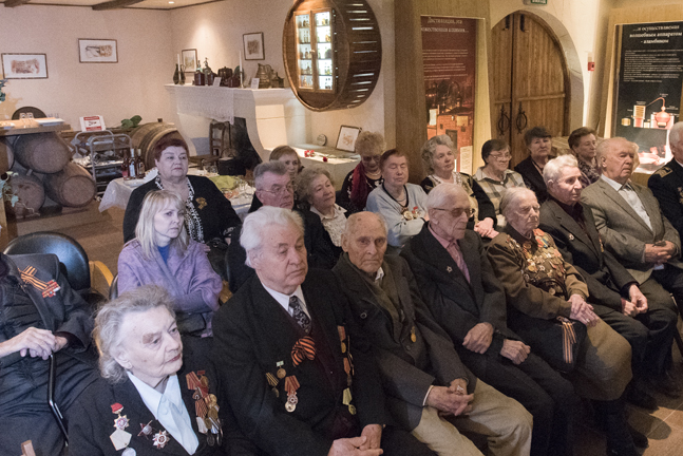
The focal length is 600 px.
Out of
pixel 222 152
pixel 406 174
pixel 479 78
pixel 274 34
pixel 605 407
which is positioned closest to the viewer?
pixel 605 407

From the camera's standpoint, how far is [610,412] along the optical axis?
276 centimetres

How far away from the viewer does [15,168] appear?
23.1 feet

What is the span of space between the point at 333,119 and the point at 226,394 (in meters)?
4.69

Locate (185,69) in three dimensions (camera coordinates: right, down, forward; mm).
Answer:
(-2681, -2749, 10514)

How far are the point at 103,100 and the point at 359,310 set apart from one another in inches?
378

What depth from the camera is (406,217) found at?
12.3 feet

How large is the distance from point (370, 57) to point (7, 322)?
3.73 metres

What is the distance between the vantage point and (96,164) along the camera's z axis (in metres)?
8.03

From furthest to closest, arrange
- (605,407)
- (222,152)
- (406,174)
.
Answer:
(222,152), (406,174), (605,407)

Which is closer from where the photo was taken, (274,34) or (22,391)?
(22,391)

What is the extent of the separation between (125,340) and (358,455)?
88 cm

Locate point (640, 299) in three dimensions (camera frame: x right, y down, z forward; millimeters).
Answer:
(1663, 397, 3238)

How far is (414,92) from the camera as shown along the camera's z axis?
529cm

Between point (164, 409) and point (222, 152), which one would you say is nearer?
point (164, 409)

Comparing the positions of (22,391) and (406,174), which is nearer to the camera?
(22,391)

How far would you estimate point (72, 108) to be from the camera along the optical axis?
10510 millimetres

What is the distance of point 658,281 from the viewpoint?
3604 mm

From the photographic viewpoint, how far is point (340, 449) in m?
2.12

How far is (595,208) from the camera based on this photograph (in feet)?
11.9

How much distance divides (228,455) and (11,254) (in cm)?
171

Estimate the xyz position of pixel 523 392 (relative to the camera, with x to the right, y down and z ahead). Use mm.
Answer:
(798, 720, 2604)

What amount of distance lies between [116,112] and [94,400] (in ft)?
32.7
